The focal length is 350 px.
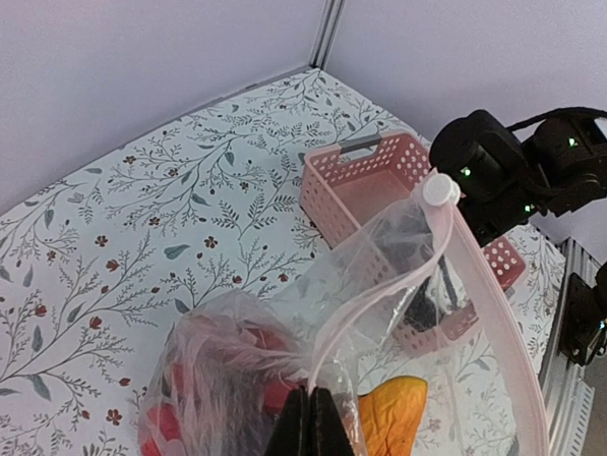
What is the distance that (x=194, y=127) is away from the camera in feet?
1.774

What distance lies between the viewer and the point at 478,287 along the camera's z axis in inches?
5.48

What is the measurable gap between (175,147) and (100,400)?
14.72 inches

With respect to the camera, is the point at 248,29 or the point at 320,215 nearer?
the point at 320,215

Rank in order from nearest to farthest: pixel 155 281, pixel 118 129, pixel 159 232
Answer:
pixel 155 281, pixel 159 232, pixel 118 129

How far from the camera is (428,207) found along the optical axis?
0.503ft

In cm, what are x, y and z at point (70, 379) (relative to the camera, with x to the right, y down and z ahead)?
(-24.3, 15.7, 28.2)

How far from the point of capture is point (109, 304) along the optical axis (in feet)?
1.123

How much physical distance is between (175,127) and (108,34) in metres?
0.202

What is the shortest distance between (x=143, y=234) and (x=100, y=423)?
232 mm

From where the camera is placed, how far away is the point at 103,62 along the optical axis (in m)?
0.377

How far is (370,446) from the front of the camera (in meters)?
0.158

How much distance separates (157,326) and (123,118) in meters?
0.326

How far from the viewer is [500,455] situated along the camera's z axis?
12.76 inches

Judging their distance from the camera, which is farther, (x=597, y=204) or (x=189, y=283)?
(x=597, y=204)

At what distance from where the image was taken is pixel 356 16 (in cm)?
67.5

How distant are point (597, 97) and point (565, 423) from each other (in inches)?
22.19

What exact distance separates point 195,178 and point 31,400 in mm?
359

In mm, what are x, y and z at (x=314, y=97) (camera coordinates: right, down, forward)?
(22, -266, 673)

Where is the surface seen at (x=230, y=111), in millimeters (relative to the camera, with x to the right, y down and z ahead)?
(-131, -207, 586)

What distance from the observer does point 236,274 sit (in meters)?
0.405

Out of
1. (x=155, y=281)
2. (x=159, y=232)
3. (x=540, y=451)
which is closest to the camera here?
(x=540, y=451)
